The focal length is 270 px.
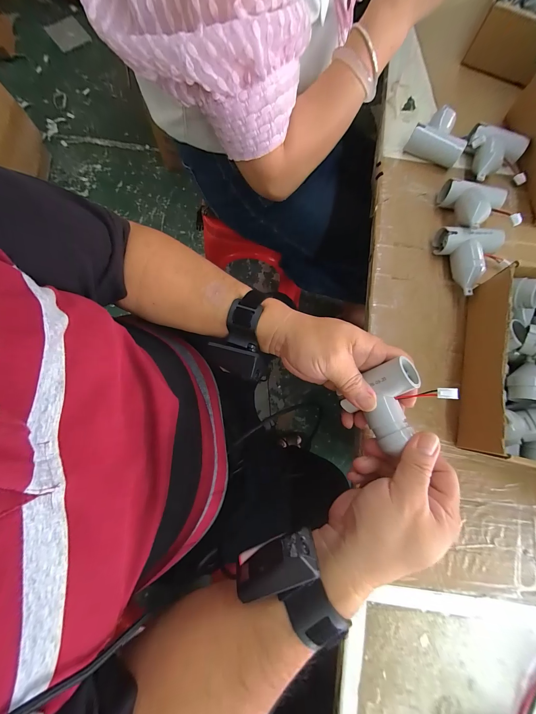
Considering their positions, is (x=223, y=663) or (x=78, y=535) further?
(x=223, y=663)

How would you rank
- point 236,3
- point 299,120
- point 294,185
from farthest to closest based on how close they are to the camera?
point 294,185, point 299,120, point 236,3

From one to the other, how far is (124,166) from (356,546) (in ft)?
5.445

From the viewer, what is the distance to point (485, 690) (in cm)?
26.8

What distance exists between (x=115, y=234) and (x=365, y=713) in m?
0.543

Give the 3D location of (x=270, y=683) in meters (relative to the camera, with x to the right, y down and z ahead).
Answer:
(0.002, 0.237, 0.193)

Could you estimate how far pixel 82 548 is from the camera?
0.175 m

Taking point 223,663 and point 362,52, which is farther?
point 362,52

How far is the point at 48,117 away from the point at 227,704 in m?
2.139

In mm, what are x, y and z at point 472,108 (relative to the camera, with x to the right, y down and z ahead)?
(385, -468, 499)

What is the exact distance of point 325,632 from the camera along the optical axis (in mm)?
192

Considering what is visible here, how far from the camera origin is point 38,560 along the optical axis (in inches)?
5.92

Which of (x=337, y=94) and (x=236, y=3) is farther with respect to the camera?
(x=337, y=94)

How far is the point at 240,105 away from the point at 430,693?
655 millimetres

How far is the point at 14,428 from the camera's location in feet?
0.486

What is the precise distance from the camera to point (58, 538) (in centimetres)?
16.1

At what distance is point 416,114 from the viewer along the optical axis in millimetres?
417

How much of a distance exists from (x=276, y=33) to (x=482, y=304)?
356mm

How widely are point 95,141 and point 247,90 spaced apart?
1.505 meters

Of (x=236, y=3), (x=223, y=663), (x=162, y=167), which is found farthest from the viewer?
(x=162, y=167)

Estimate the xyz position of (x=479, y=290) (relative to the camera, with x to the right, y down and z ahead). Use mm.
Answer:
(259, -82, 326)

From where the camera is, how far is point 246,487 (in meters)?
0.481

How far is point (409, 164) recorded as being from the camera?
16.01 inches
